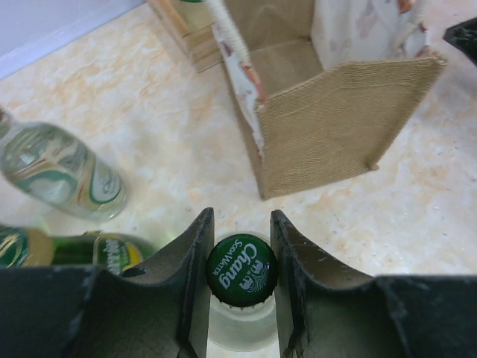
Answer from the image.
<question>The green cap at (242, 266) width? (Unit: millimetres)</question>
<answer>Approximately 26 mm.</answer>
